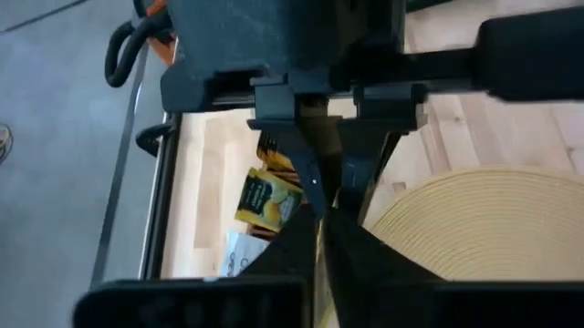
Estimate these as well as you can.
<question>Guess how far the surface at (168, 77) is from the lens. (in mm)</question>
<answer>155 mm</answer>
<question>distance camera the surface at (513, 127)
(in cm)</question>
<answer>35.4 cm</answer>
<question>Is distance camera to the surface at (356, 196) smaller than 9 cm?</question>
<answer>no</answer>
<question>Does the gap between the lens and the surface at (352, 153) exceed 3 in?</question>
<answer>yes</answer>
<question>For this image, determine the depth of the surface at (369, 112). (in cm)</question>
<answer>12.3 cm</answer>
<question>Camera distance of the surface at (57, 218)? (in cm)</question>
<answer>178.9 cm</answer>
